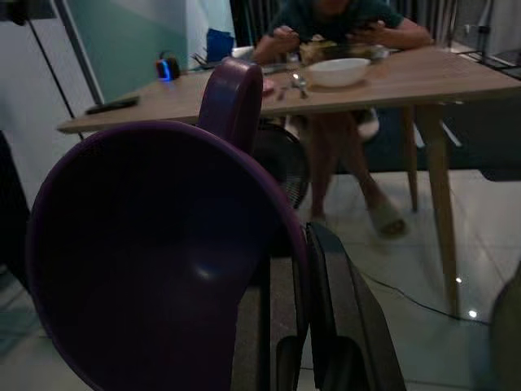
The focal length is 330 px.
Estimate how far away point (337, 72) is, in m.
0.771
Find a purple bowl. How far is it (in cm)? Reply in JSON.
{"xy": [164, 253], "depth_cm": 13.6}
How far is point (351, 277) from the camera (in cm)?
7.6
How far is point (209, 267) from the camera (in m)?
0.139
